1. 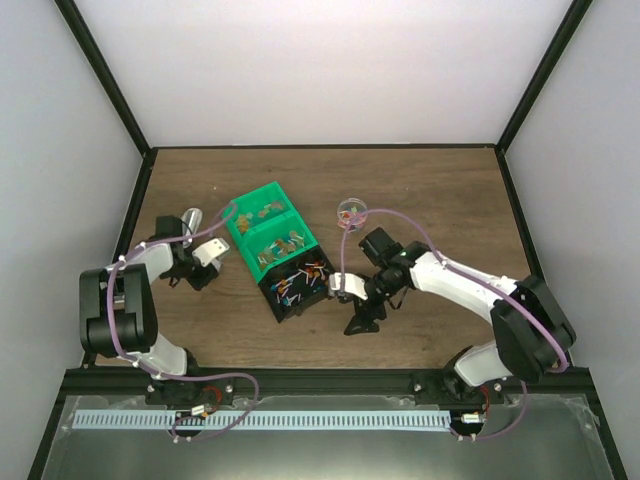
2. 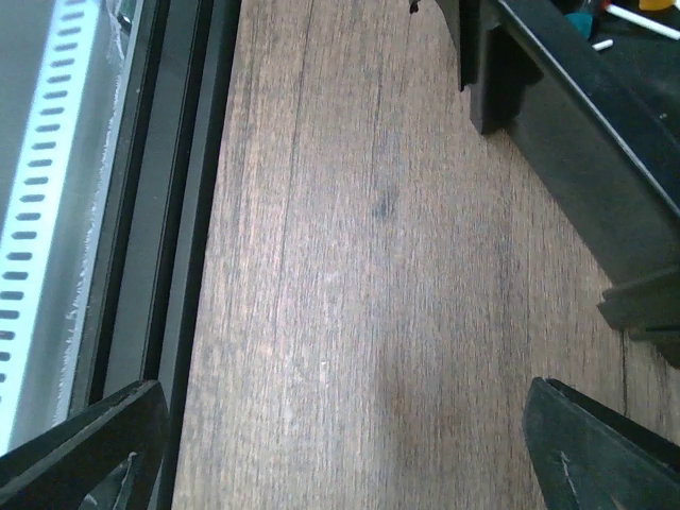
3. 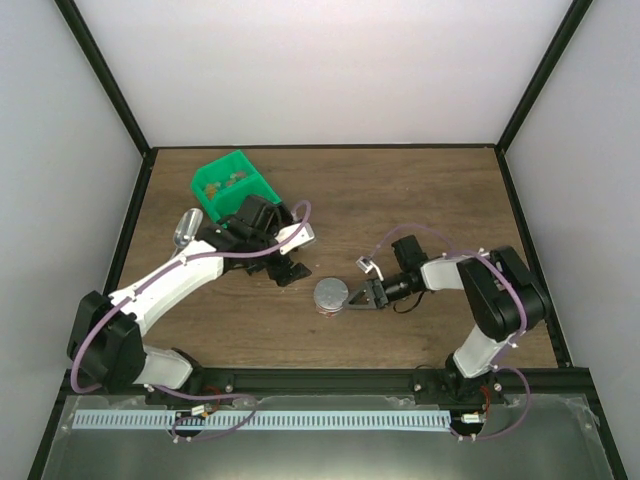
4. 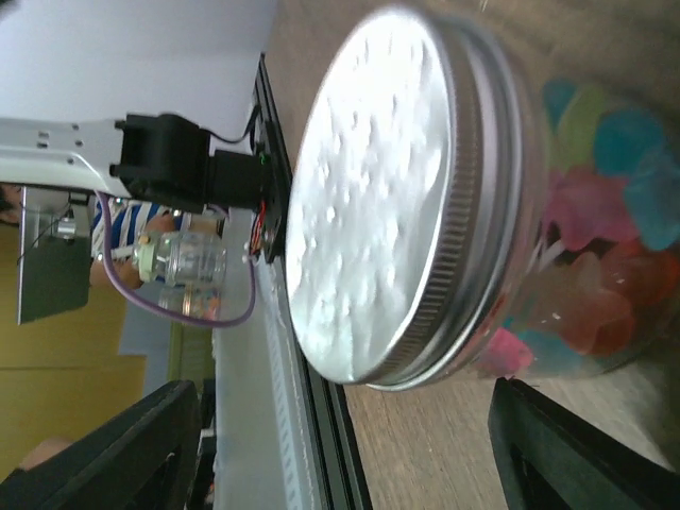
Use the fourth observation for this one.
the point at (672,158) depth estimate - 9.0 cm
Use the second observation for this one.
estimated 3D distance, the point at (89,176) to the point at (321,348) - 16.5 cm
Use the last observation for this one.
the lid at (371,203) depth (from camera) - 8.5 cm
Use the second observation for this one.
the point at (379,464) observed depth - 16.2 cm
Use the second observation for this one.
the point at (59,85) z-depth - 25.1 cm
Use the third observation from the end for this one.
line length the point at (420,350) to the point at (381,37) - 14.9 cm
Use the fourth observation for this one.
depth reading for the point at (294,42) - 44.8 cm
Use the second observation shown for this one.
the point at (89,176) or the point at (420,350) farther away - the point at (89,176)
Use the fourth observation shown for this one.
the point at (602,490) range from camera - 6.3 cm
